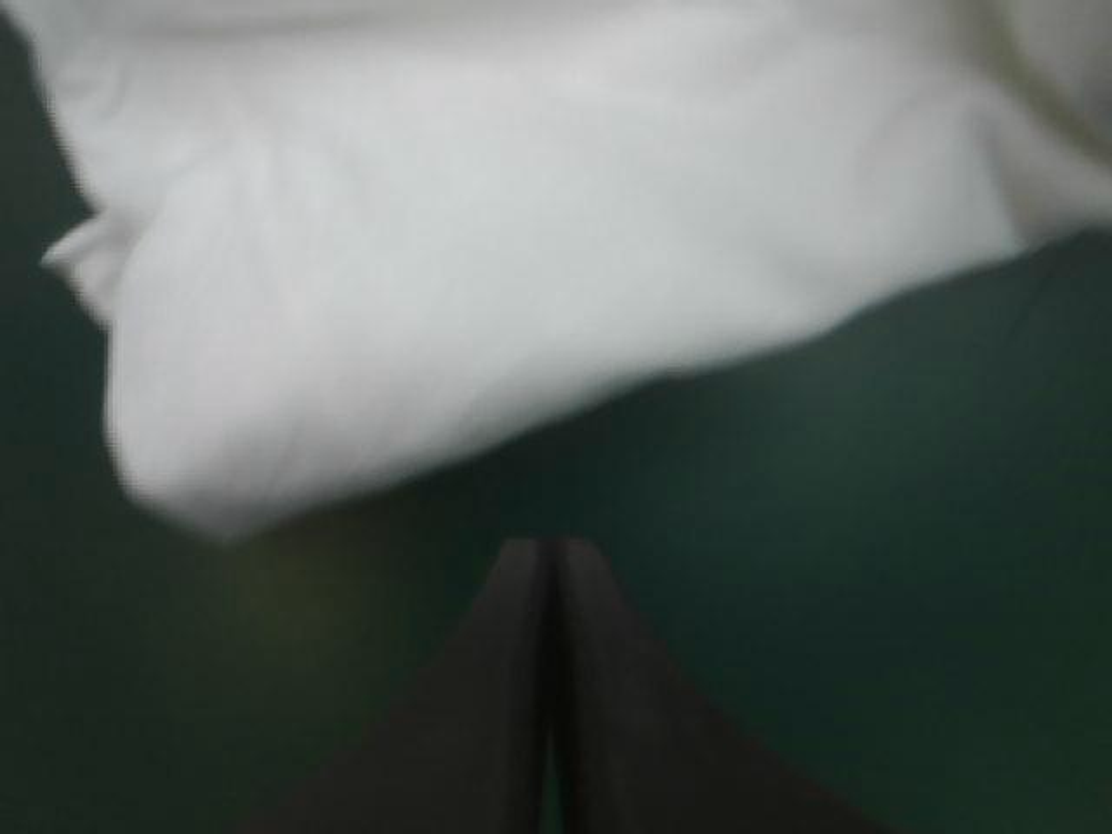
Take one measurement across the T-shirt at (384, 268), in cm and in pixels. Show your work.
Physical size ≈ 23.3 cm
Edge pixels: (58, 268), (965, 268)
Size in pixels = 965 - 58 = 907 px
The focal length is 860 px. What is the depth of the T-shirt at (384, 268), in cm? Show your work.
Depth = focal length · physical size / size in pixels = 860 · 23.3 / 907 = 22.1 cm
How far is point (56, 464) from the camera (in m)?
0.237
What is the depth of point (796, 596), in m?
0.229
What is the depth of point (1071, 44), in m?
0.206
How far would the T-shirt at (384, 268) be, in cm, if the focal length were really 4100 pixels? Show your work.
Depth = focal length · physical size / size in pixels = 4100 · 23.3 / 907 = 105.3 cm
